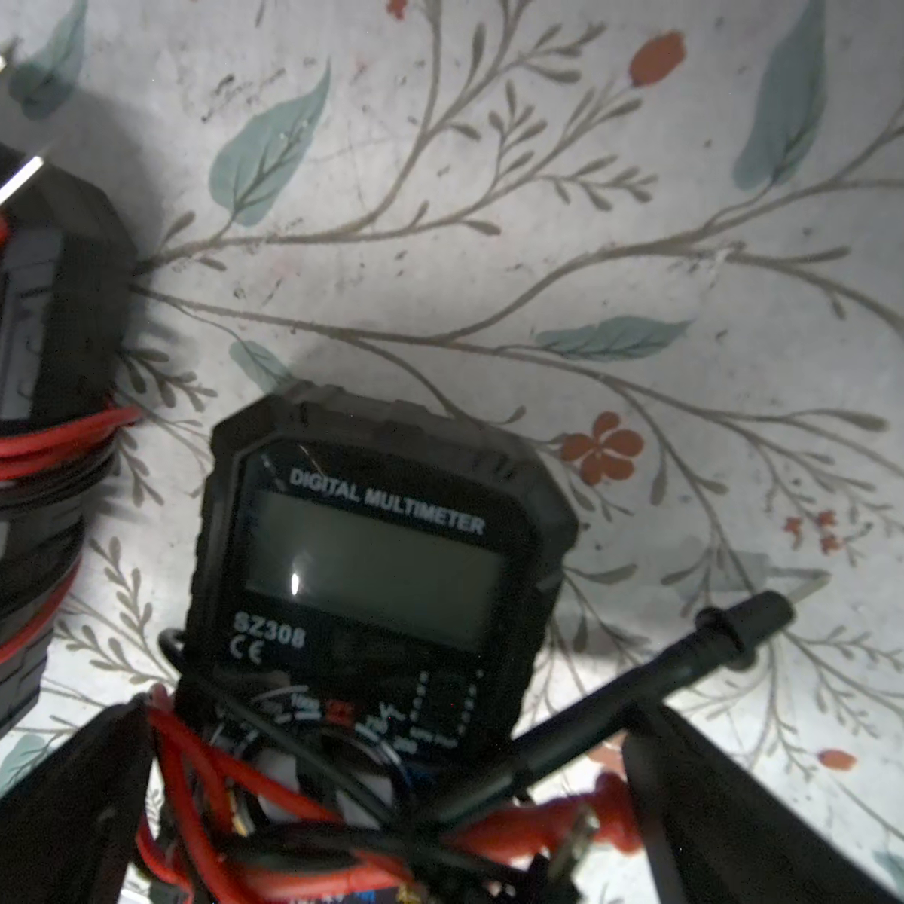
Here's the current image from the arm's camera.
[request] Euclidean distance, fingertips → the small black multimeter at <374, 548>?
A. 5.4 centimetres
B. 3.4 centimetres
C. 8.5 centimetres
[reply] B.
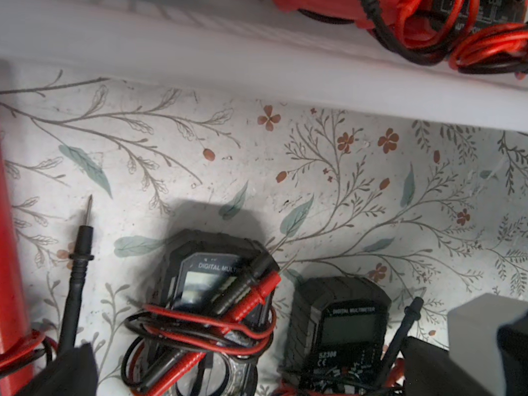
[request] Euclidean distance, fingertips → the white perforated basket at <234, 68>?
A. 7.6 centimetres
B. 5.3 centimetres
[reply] A.
